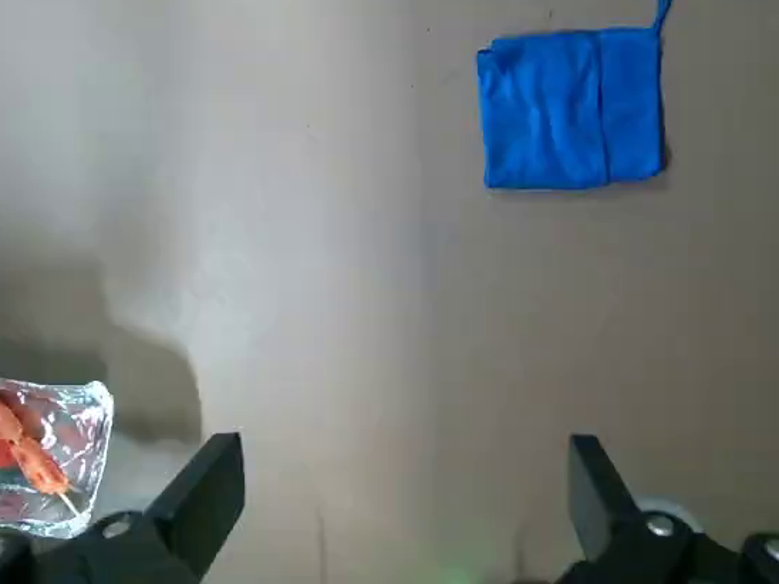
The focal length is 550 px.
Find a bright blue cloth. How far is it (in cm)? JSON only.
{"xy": [569, 98], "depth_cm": 52.6}
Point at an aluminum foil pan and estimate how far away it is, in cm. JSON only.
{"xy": [70, 418], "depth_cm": 64.5}
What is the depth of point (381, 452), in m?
0.63
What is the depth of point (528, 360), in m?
0.59
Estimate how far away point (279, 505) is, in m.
0.65
